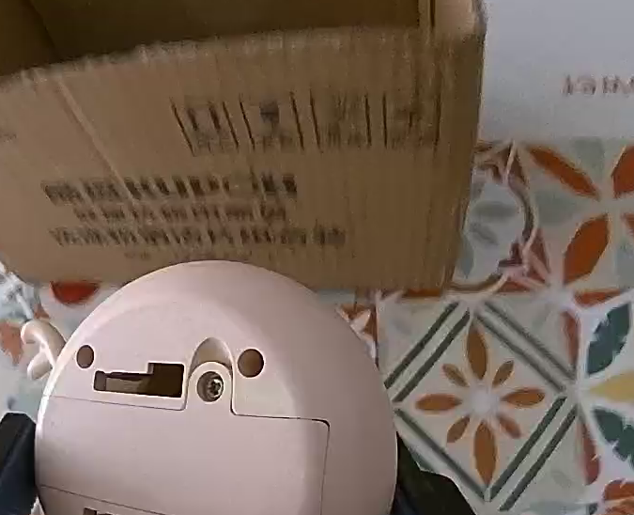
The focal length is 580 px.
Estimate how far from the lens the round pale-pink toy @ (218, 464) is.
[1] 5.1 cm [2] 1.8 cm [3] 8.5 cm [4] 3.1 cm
3
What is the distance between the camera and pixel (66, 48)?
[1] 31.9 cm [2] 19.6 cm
1
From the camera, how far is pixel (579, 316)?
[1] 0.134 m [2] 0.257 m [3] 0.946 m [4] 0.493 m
2
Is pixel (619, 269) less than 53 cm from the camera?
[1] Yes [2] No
1
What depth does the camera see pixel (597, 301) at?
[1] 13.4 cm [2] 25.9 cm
2
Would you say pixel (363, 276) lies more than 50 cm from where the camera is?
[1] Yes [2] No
2
